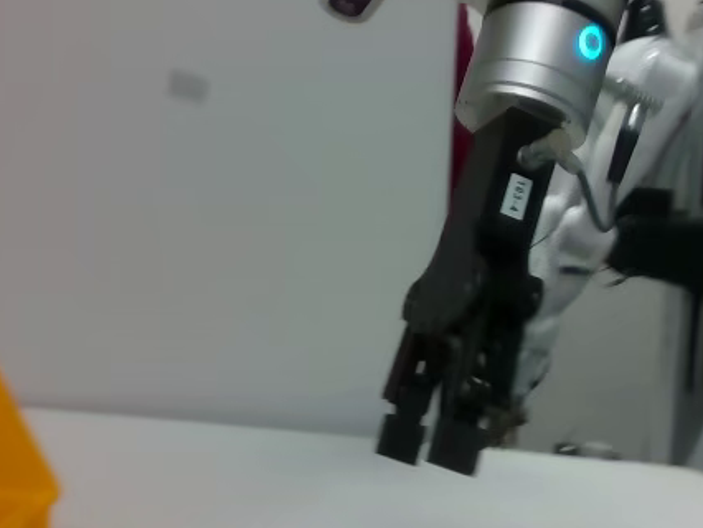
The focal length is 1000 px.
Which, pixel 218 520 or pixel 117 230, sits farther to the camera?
pixel 117 230

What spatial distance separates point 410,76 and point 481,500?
0.311m

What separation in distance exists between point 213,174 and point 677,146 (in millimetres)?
1378

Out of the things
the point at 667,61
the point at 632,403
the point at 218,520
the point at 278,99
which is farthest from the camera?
the point at 632,403

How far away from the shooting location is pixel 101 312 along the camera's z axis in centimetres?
79.7

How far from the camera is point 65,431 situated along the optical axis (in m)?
0.746

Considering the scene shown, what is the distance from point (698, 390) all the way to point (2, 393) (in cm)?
176.3

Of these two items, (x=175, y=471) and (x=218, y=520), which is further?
(x=175, y=471)

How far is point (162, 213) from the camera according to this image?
2.564 feet

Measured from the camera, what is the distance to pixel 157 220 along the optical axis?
30.81 inches

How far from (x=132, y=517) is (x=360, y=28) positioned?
38.6 cm

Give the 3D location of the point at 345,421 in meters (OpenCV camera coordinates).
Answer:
(-0.005, 0.124, 0.786)

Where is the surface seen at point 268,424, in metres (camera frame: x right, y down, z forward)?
(-0.066, 0.128, 0.792)

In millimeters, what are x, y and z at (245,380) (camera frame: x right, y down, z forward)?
(-84, 92, 790)

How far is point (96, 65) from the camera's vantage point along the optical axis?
0.773 metres

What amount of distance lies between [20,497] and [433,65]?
44.3 centimetres

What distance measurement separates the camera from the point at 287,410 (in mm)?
789

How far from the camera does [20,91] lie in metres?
0.782

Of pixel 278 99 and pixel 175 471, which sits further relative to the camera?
pixel 278 99

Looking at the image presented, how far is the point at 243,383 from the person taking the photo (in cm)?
79.1

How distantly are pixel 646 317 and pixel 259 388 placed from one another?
6.576 feet

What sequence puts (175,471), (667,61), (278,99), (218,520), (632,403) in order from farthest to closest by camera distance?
(632,403) → (667,61) → (278,99) → (175,471) → (218,520)

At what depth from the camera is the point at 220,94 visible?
766 millimetres
